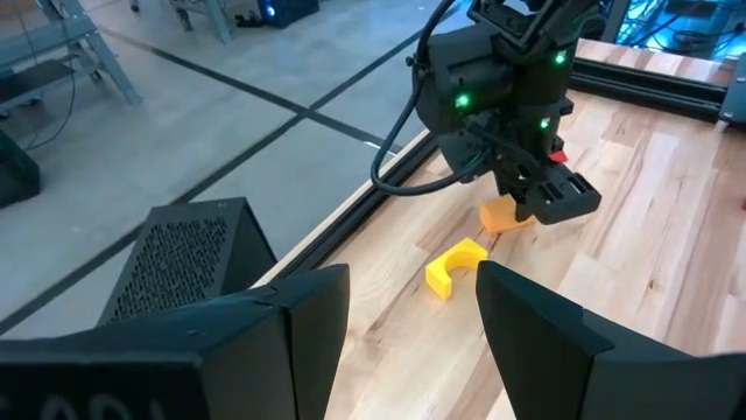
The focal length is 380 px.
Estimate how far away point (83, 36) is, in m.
2.318
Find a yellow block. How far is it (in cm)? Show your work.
Pixel: (462, 257)
Opposite edges: (432, 287), (475, 243)
Size in pixels = sqrt((475 - 432)^2 + (287 - 243)^2) = 62 px
True size ≈ 6.6 cm
Depth = focal length * true size / size in pixels = 380 * 6.6 / 62 = 40.5 cm
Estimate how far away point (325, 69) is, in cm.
266.0
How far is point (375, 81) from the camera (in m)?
2.477
